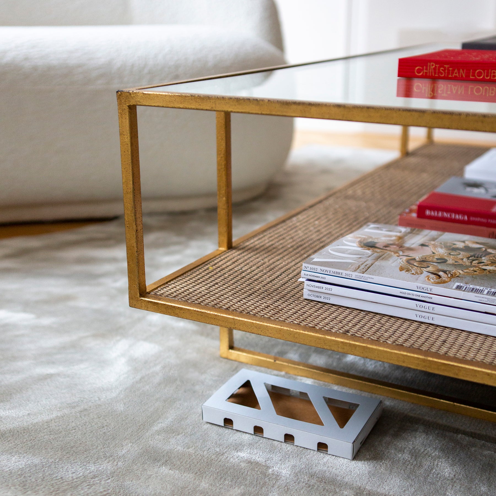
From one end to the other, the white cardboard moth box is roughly 20 cm.
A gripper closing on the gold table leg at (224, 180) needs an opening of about 2 cm.
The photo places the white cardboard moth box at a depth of 109 cm.
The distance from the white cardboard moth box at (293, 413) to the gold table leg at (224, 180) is 32 cm.
